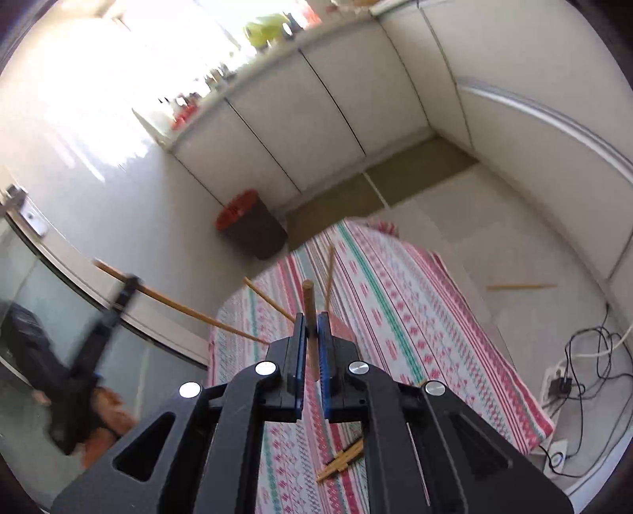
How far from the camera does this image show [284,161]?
1.180 meters

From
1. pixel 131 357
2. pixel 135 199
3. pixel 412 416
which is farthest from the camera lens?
pixel 135 199

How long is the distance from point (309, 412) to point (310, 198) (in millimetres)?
1159

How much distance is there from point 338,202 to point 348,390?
1219 mm

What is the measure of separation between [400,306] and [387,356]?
0.098 meters

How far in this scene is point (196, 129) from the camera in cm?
97.9

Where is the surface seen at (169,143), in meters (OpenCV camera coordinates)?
(-0.727, -0.602, 0.987)

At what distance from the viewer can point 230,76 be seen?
1.089 meters

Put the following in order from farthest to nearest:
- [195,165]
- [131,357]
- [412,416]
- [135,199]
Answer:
1. [195,165]
2. [135,199]
3. [131,357]
4. [412,416]

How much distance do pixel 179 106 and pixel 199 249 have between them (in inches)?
45.28

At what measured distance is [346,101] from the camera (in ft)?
3.200

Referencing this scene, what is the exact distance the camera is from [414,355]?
36.0 centimetres

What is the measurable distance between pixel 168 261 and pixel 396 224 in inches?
35.09

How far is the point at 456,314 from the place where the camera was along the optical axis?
0.357 meters

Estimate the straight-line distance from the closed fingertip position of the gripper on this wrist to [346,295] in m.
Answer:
0.395

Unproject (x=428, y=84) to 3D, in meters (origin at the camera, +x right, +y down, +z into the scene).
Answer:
(0.506, -0.773, 0.763)

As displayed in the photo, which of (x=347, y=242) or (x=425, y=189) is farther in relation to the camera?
(x=425, y=189)

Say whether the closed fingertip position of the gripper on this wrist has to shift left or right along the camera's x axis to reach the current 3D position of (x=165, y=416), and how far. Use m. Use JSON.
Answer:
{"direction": "left", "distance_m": 0.044}

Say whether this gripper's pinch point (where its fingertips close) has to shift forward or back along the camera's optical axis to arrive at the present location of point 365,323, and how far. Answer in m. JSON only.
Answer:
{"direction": "forward", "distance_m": 0.321}

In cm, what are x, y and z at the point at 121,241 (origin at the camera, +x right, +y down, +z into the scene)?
(-62.7, -6.5, 61.9)

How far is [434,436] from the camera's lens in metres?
0.048

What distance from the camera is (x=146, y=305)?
533 mm

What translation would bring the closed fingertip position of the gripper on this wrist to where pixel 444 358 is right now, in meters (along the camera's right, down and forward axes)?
(0.210, 0.118, 0.197)

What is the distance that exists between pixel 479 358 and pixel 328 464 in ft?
0.985

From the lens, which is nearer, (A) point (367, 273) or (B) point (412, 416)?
(B) point (412, 416)

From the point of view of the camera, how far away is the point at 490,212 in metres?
0.694

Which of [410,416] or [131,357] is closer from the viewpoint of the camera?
[410,416]
